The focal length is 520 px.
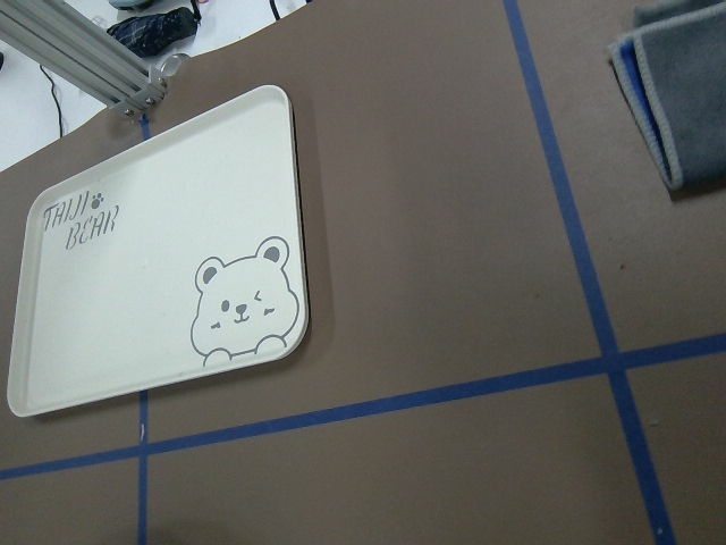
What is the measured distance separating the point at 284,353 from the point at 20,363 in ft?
1.15

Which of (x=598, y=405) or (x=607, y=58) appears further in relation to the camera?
(x=607, y=58)

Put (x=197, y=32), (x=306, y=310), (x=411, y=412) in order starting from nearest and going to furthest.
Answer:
(x=411, y=412)
(x=306, y=310)
(x=197, y=32)

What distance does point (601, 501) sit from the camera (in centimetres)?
29.8

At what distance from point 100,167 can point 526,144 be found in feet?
1.53

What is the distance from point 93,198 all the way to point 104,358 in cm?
19.3

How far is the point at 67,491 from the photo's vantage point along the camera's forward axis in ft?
1.62

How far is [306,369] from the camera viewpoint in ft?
1.34

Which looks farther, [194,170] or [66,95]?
[66,95]

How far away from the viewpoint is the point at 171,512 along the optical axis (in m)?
0.43

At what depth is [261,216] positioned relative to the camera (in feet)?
1.54

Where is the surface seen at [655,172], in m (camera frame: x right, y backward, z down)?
(0.184, -0.332, -0.063)

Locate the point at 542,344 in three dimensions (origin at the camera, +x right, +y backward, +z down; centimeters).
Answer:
(11.4, -33.5, 4.7)

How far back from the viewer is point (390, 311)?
0.39 meters

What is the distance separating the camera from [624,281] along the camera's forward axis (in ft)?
1.06

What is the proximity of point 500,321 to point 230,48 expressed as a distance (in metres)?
0.41

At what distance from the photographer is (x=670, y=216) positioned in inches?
12.63

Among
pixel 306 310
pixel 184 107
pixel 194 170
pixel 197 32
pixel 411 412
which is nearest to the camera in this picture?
pixel 411 412

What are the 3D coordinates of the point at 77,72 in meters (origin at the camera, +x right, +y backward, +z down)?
(-0.293, -0.534, -0.203)

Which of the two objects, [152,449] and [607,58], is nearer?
[607,58]

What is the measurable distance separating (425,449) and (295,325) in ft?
0.46

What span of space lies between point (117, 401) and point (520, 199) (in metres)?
0.40

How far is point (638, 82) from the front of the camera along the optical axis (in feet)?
1.13
